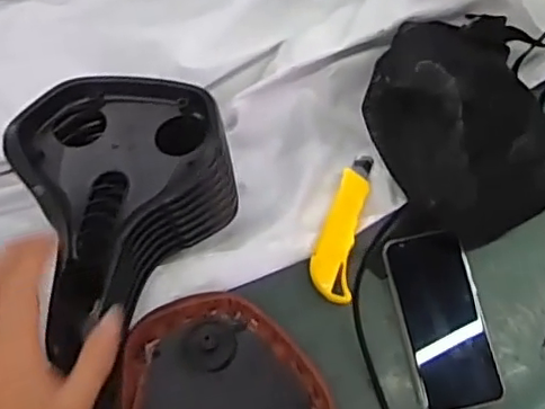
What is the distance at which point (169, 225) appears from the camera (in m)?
0.541

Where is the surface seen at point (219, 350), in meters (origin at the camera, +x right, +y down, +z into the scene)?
(-0.045, 0.124, 0.570)

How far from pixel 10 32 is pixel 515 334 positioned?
58.7 centimetres

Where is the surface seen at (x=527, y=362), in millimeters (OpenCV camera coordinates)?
(237, 146, 606)

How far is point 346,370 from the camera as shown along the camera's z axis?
1.979 feet

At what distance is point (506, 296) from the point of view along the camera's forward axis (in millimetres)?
627

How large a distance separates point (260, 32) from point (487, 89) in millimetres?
236

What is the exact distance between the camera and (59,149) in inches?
22.48

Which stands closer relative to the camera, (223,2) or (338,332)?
(338,332)

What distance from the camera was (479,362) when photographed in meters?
0.595

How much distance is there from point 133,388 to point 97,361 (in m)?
0.099

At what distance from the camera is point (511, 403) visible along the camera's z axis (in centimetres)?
58.4

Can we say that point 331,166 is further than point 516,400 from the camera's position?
Yes

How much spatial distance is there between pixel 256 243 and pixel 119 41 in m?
0.262

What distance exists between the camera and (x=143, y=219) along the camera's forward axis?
1.711ft

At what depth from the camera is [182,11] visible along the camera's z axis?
0.702m

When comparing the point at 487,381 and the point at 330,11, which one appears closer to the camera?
the point at 487,381

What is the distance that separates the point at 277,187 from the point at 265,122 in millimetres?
76

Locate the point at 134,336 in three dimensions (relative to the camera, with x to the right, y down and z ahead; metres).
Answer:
(-0.112, 0.107, 0.553)

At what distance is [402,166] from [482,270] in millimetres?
127

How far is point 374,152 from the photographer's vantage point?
0.668 meters
